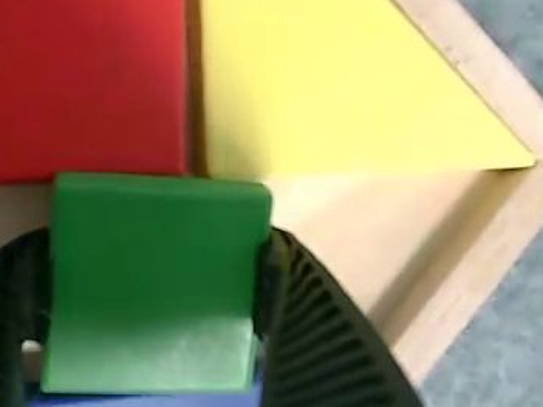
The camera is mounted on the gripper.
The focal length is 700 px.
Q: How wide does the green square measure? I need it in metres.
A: 0.033 m
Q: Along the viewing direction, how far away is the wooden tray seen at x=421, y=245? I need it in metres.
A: 0.139 m
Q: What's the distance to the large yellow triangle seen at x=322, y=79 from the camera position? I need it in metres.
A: 0.130 m
